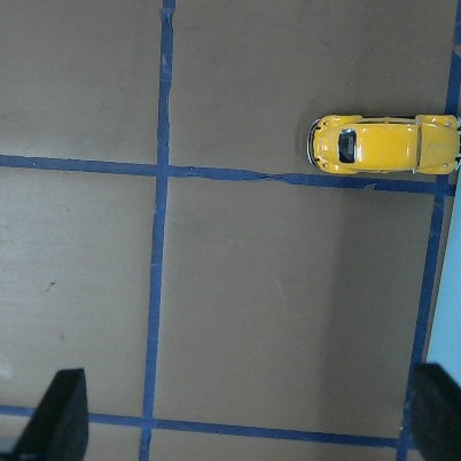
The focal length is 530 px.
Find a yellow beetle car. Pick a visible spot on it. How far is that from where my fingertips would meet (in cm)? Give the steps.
Where the fingertips would meet: pixel (244, 377), depth ≈ 16.0 cm
Yellow beetle car: pixel (346, 145), depth ≈ 42.1 cm
Forward = object depth − fingertip depth = 42.1 − 16.0 = 26.1 cm
Right of the fingertips ≈ 10.0 cm
Down from the fingertips ≈ -9.0 cm
Distance = √(forward² + right² + down²) = √(26.1² + 10.0² + (-9.0)²) = 29.4 cm
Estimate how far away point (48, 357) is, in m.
0.497
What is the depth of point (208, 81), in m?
0.447
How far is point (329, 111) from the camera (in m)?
0.448
